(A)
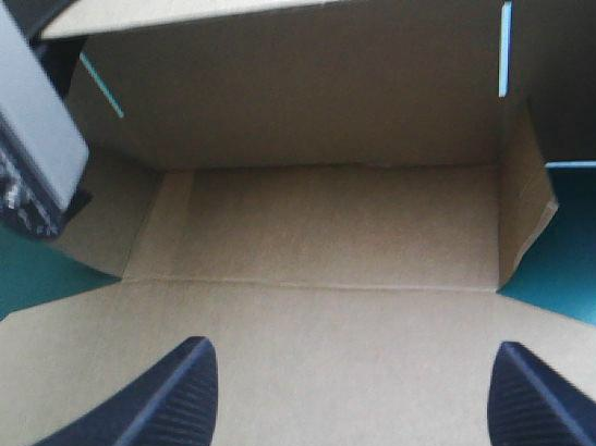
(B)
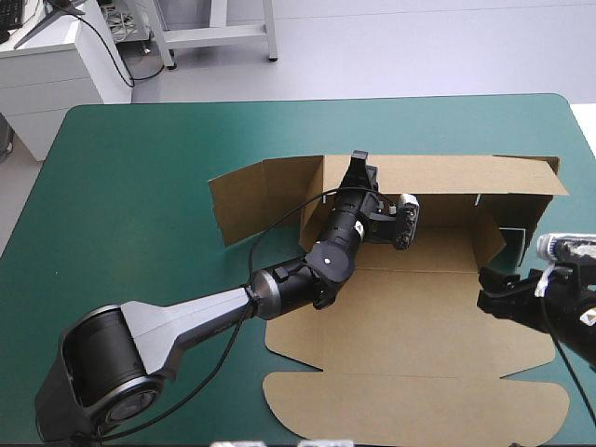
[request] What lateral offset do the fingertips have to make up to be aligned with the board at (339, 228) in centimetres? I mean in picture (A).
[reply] It comes to 0.8 cm left.
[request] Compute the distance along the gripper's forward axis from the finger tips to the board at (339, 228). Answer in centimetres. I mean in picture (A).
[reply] 26.8 cm ahead.
